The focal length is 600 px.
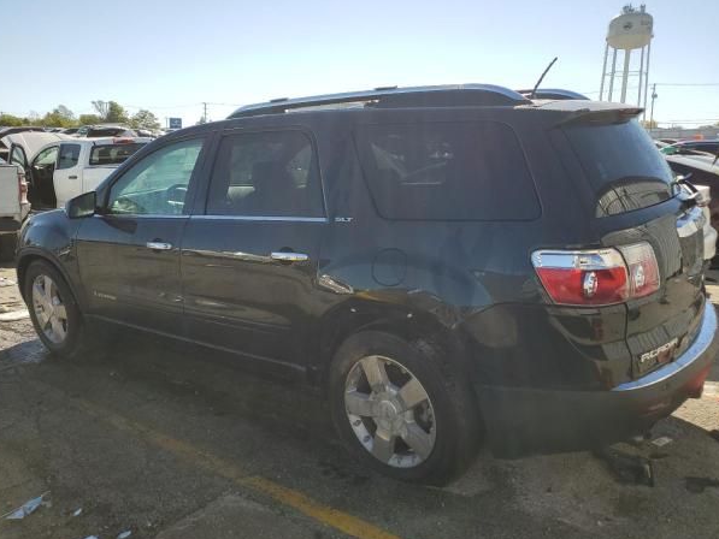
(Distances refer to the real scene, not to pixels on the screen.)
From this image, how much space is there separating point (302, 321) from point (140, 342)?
1763 mm

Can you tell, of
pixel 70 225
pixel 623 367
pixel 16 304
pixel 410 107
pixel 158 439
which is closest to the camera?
pixel 623 367

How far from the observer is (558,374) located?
2409mm

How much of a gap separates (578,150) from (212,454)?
2.47m

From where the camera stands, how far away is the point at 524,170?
2.52 meters

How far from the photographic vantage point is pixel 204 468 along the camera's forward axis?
3.19 metres

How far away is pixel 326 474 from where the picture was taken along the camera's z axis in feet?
10.2

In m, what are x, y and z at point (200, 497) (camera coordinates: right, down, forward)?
(-0.77, 1.11, 2.92)

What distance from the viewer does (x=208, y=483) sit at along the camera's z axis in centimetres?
305

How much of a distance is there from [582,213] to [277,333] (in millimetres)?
1732

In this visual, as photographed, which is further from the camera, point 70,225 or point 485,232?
point 70,225

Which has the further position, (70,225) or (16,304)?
(16,304)

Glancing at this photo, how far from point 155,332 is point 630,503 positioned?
9.99ft

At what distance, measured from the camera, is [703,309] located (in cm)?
303

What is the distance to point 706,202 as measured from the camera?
3.45 metres

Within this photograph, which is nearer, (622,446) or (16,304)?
(622,446)

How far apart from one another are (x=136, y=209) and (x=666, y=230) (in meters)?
3.33

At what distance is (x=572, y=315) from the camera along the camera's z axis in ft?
7.69

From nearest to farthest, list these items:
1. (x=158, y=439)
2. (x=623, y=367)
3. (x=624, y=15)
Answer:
1. (x=623, y=367)
2. (x=158, y=439)
3. (x=624, y=15)

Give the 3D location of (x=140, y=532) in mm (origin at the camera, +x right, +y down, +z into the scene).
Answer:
(-971, 1166, 2667)

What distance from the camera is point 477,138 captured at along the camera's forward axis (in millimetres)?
2678

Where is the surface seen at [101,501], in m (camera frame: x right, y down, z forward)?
(-1.24, 1.12, 2.91)

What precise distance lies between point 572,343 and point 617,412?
338 millimetres
